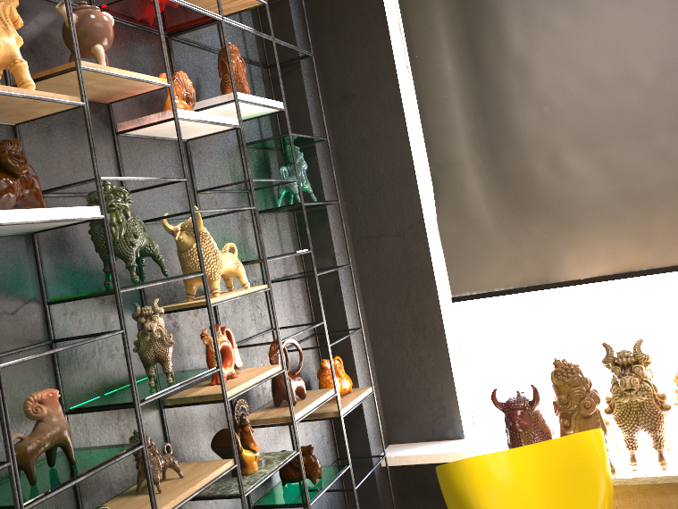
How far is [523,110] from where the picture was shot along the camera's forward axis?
408 centimetres

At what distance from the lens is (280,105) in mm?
3638

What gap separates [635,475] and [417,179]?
1818 millimetres

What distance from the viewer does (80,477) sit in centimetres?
204

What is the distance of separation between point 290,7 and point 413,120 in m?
0.93

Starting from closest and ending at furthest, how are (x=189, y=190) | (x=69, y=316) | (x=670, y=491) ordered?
(x=69, y=316) → (x=189, y=190) → (x=670, y=491)

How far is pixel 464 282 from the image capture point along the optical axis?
169 inches

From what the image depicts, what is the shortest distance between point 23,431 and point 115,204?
0.71 m

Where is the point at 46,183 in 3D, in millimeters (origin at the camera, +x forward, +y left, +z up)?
(2475, 926, 225)

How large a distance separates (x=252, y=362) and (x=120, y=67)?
4.64ft

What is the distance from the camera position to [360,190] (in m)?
4.45

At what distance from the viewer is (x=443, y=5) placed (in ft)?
13.8

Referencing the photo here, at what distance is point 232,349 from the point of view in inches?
122

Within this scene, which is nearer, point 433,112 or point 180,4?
point 180,4

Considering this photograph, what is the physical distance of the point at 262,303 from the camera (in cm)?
374

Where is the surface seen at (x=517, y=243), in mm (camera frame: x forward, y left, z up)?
(4185, -939, 60)

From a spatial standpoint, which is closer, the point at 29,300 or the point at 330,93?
the point at 29,300

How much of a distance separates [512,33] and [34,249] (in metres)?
2.73

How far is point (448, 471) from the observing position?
9.67 ft

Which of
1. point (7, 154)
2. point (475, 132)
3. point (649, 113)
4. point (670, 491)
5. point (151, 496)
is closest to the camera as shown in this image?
point (7, 154)

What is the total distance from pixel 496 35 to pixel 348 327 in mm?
1719

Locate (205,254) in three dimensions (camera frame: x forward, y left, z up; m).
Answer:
(2.91, 0.49, 0.00)

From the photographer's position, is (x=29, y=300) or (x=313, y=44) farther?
(x=313, y=44)
